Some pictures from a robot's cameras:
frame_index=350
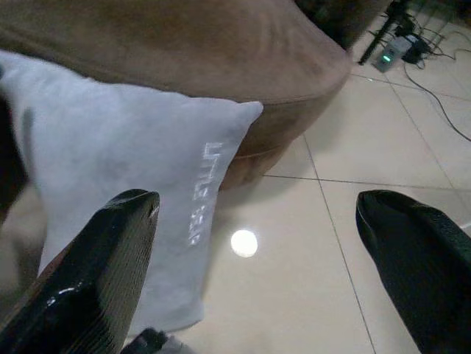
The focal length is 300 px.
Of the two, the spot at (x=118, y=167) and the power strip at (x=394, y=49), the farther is the power strip at (x=394, y=49).
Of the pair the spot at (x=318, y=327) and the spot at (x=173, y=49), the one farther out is the spot at (x=318, y=327).
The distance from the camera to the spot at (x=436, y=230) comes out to 6.9 centimetres.
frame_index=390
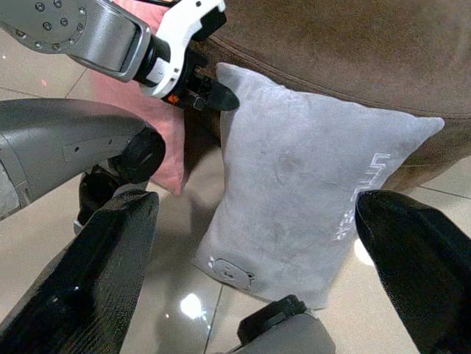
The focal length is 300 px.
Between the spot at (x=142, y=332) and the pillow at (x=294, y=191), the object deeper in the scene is the spot at (x=142, y=332).
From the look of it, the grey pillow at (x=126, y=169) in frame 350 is 30.2 centimetres from the camera.
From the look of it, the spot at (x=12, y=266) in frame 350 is 47.9 centimetres from the camera.
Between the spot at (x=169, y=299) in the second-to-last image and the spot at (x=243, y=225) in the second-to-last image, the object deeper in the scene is the spot at (x=243, y=225) in the second-to-last image.
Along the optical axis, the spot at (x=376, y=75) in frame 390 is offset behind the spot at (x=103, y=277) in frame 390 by 29.9 centimetres.
